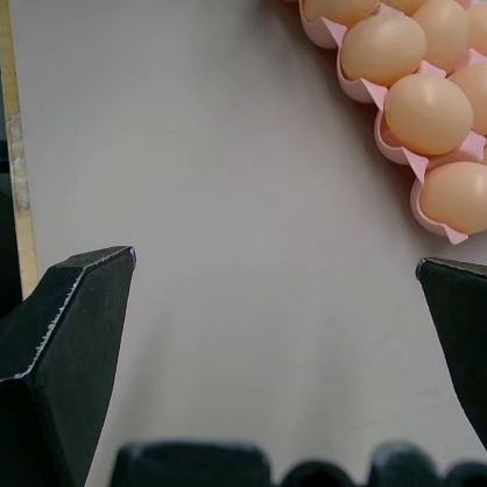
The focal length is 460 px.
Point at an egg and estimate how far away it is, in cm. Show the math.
Pixel: (465, 195)
Edges: (454, 229), (476, 163)
Size in the image = sqrt((476 - 454)^2 + (229 - 163)^2) = 70 px
Physical size: about 3.7 cm
Depth = focal length * physical size / size in the image = 460 * 3.7 / 70 = 24.3 cm
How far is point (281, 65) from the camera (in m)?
0.283
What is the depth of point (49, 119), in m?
0.228
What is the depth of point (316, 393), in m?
0.205
